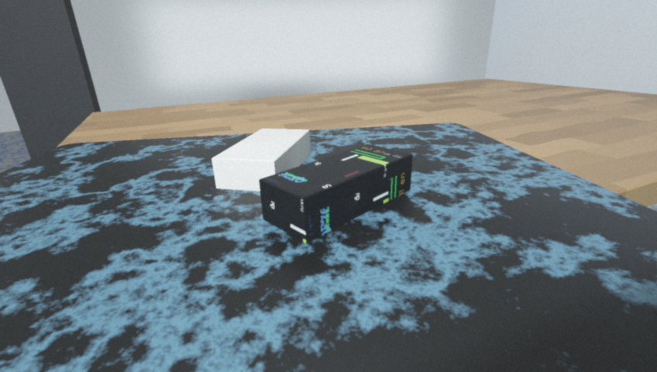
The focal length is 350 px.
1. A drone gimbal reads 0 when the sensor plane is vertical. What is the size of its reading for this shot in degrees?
22 degrees.
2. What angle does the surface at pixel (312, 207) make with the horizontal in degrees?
90 degrees.
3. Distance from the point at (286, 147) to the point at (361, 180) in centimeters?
10.2 cm.
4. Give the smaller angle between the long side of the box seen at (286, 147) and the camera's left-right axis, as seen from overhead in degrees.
78 degrees.
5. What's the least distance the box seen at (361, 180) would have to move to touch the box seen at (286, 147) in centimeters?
3.3 cm.
